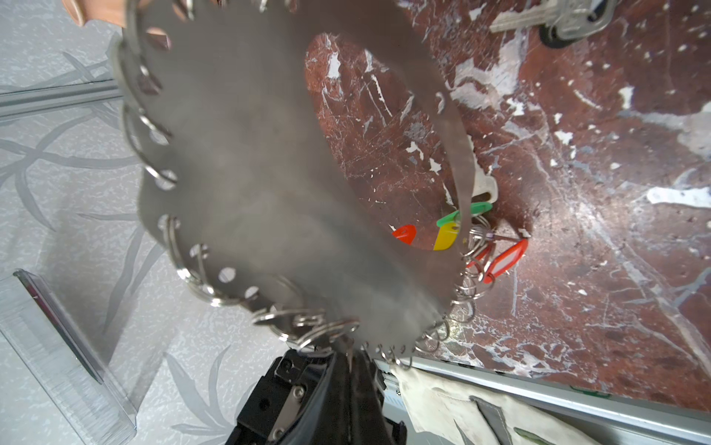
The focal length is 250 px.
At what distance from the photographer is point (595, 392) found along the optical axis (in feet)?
0.728

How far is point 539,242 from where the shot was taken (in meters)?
0.187

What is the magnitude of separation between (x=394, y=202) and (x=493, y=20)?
0.484 ft

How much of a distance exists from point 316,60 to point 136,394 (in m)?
0.747

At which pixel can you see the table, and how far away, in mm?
(596, 161), 147 mm

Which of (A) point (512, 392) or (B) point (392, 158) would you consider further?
(A) point (512, 392)

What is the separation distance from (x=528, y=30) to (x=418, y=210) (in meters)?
0.140

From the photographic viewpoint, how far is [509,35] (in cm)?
14.6

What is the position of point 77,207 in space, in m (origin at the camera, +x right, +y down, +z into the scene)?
(-0.606, -0.036, 0.564)

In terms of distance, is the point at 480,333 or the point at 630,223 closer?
the point at 630,223

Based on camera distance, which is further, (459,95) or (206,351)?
(206,351)

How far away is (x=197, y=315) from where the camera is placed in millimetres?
659

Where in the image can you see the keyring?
[238, 173]

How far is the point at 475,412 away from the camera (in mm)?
309

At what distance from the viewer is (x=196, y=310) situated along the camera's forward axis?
2.163ft

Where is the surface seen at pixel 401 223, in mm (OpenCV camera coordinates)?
(57, -1, 263)

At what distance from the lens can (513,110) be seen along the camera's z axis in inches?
6.31

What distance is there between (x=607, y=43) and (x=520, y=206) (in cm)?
9.3

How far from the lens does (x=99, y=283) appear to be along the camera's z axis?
56.2cm
